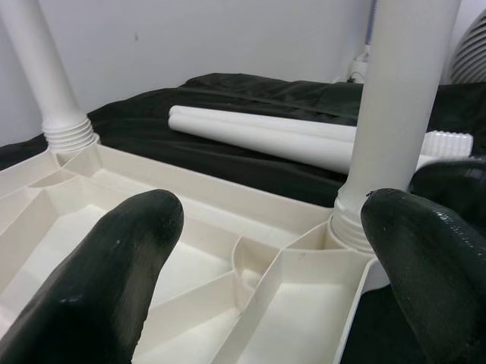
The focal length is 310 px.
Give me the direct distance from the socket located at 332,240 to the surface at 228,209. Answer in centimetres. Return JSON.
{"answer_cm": 11.3}
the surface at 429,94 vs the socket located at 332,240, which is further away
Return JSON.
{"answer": "socket located at 332,240"}
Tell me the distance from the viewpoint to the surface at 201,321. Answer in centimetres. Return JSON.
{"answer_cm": 20.9}
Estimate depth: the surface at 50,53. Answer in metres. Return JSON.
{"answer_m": 0.318}
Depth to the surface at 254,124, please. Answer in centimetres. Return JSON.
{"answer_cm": 40.0}
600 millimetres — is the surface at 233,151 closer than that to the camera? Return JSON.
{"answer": true}
